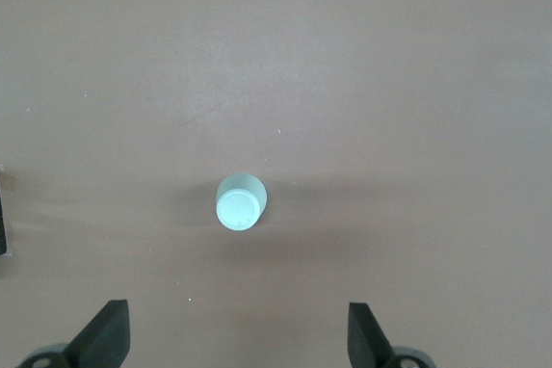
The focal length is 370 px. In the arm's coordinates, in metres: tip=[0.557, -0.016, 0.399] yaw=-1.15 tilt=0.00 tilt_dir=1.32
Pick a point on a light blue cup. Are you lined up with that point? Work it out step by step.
Light blue cup: at (242, 194)
Going straight down, the gripper lands at: (257, 190)
Error right in the picture ≈ -0.018 m
Error up in the picture ≈ 0.001 m
Picture right, in the arm's axes = (cos(yaw), sin(yaw)) = (cos(-1.15), sin(-1.15)) = (0.408, -0.913)
Picture up, in the arm's axes = (-sin(yaw), cos(yaw)) = (0.913, 0.408)
Move = error right · picture right + error up · picture up = -0.018 · (0.408, -0.913) + 0.001 · (0.913, 0.408) = (-0.006, 0.017) m
New position = tip + move = (0.557, -0.016) + (-0.006, 0.017) = (0.551, 0.001) m
Length of the move = √((-0.006)² + 0.017²) = 0.018 m
Lined up (within 0.02 m)? 0.018 < 0.02, so yes
